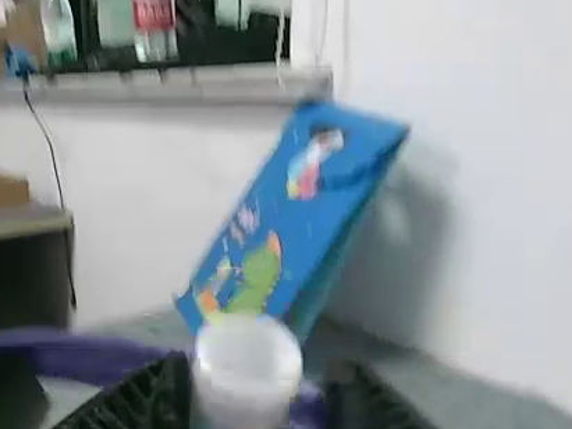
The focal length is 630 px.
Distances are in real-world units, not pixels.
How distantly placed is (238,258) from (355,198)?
6.20 inches

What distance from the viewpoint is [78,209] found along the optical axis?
1214 millimetres

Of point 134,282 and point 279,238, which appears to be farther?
point 134,282

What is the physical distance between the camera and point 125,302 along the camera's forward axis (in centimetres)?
110.4

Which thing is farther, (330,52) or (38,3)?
(38,3)

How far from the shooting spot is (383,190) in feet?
2.019

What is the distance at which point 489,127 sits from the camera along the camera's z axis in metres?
0.525

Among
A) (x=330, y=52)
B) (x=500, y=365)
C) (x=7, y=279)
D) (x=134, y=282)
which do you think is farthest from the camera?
(x=7, y=279)

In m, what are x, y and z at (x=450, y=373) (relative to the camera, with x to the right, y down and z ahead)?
(0.146, 0.143, 0.565)

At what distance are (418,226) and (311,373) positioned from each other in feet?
0.551

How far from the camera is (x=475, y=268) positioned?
0.548 m

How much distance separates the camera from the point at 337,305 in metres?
0.682

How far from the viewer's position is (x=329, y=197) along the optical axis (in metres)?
0.543

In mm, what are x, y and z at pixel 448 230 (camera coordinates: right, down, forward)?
(143, 14, 564)

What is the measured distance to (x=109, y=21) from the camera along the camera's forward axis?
63.11 inches

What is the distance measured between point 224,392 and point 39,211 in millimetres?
1259

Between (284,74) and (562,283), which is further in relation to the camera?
(284,74)

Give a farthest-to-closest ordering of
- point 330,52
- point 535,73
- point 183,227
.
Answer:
point 183,227, point 330,52, point 535,73

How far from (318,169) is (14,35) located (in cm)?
121.5

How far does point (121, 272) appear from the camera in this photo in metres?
1.102

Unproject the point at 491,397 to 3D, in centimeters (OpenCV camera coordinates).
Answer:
(16.9, 15.1, 52.1)

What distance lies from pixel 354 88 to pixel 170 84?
30.6cm

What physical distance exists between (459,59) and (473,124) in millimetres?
56
